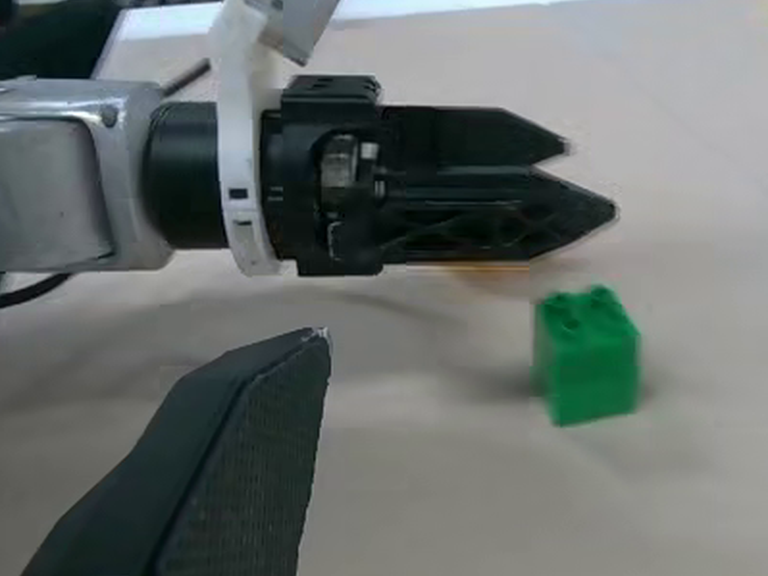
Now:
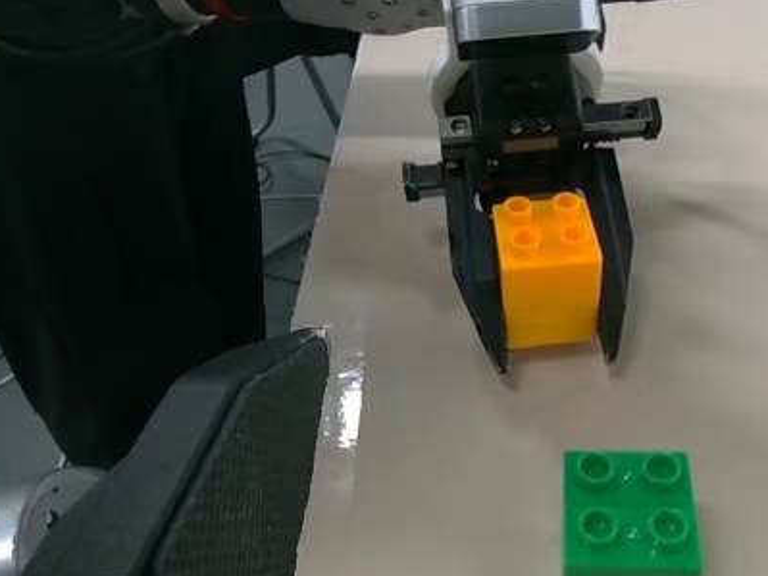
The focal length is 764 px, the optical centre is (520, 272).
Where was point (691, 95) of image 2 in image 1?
hidden
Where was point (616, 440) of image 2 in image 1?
hidden
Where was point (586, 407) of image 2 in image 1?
hidden
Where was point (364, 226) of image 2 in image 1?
[20, 363]
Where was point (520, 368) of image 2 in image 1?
hidden
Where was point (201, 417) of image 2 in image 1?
on the gripper
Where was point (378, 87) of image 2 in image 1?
hidden
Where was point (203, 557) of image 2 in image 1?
on the gripper
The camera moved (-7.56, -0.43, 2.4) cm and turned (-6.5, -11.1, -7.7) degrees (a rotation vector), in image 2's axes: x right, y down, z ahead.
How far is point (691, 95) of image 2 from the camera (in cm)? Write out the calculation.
Same point in image 1: hidden, so can't triangulate
Depth by eye ≈ 38.2 cm
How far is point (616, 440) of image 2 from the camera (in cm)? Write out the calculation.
Same point in image 1: hidden, so can't triangulate
Depth by eye ≈ 22.8 cm
